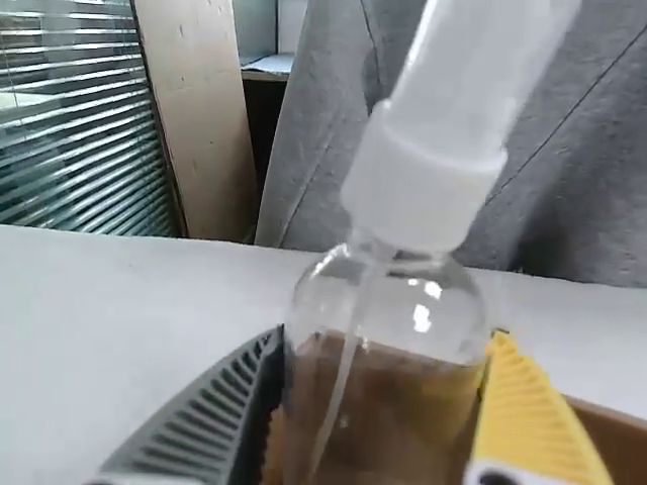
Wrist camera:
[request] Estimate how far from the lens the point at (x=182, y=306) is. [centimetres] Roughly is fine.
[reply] Maybe 28 centimetres.
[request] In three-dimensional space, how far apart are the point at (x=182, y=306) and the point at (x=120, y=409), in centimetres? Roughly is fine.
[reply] I get 8 centimetres.
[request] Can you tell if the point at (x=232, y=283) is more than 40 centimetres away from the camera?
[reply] no
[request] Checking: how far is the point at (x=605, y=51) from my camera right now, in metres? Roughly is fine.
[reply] It's 0.28 metres away.
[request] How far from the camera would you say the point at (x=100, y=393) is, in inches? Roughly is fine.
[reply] It's roughly 9 inches from the lens.
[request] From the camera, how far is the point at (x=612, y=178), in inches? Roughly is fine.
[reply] The depth is 12 inches.
